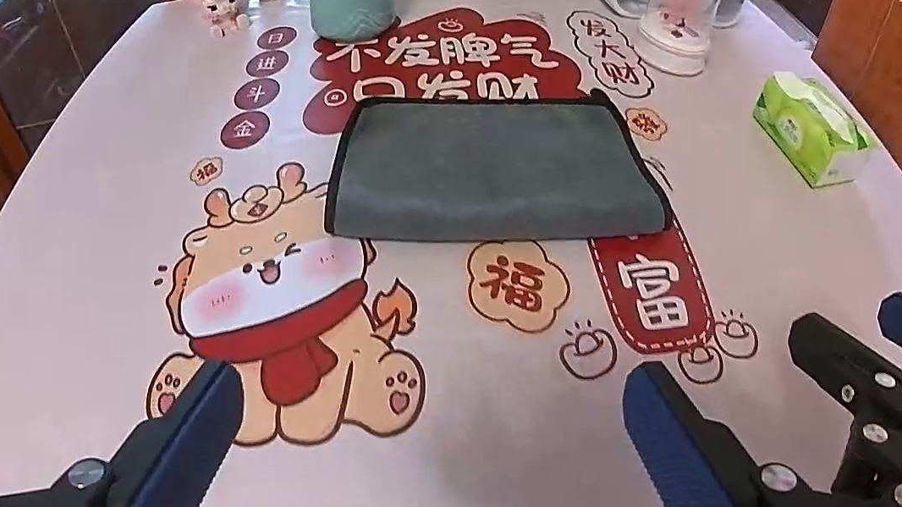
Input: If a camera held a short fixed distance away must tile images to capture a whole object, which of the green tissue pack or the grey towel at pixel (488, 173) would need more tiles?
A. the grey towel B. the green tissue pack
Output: A
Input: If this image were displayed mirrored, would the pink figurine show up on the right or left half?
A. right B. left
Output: A
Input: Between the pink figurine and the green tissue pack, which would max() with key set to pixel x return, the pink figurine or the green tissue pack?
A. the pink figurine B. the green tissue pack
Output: B
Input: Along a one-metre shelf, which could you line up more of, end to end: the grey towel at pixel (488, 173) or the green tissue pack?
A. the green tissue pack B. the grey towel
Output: A
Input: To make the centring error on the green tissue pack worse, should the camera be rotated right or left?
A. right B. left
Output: B
